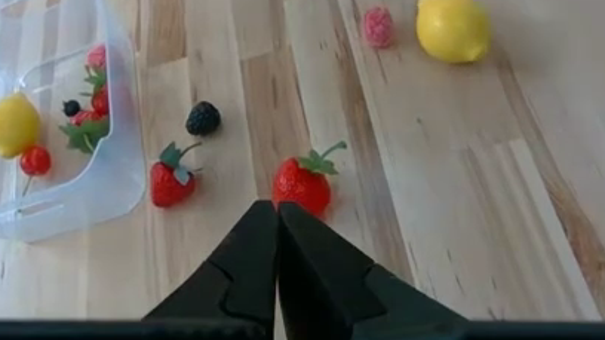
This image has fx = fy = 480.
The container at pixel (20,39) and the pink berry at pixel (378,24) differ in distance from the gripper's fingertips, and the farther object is the container.
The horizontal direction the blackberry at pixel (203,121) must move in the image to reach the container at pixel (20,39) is left.
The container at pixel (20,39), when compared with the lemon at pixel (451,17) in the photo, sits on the left.
